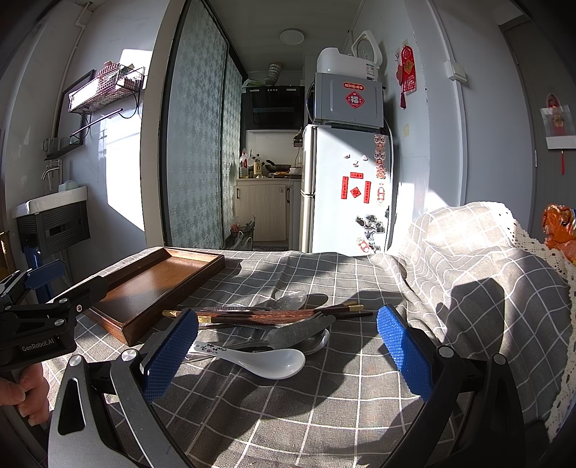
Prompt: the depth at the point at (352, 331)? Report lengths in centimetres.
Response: 25.4 cm.

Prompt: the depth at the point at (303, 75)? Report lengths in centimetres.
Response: 209.0 cm.

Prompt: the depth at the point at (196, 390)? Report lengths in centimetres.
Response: 16.3 cm.

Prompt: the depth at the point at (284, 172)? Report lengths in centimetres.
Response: 219.8 cm.

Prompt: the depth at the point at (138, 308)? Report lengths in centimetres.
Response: 26.6 cm.

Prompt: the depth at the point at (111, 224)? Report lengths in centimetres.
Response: 73.6 cm.

